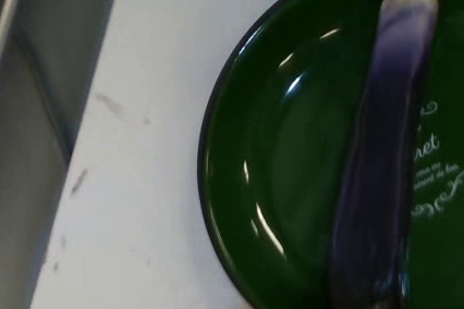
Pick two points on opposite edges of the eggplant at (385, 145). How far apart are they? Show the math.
Physical size ≈ 3.4 cm
Edge pixels: (350, 142), (414, 148)
Size in pixels = sqrt((414 - 350)^2 + (148 - 142)^2) = 64 px
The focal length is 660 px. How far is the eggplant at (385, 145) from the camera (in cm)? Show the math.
Distance = focal length * physical size / size in pixels = 660 * 3.4 / 64 = 35.1 cm
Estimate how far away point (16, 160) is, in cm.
66.9
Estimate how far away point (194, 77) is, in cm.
42.3
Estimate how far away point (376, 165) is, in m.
0.347
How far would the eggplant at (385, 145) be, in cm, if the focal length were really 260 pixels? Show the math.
Distance = focal length * physical size / size in pixels = 260 * 3.4 / 64 = 13.8 cm
